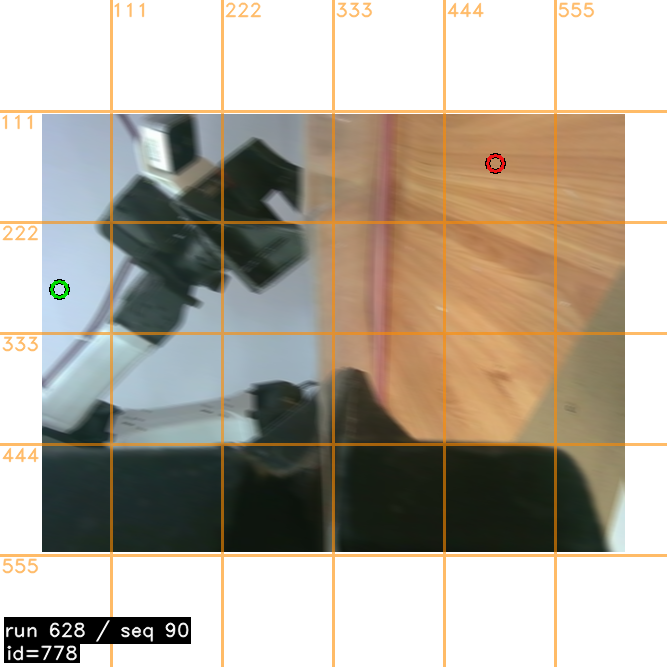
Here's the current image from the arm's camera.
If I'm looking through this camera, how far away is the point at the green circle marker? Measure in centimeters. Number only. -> 76.8
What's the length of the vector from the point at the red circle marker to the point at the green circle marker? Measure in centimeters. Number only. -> 83.7
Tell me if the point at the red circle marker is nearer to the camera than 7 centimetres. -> nope
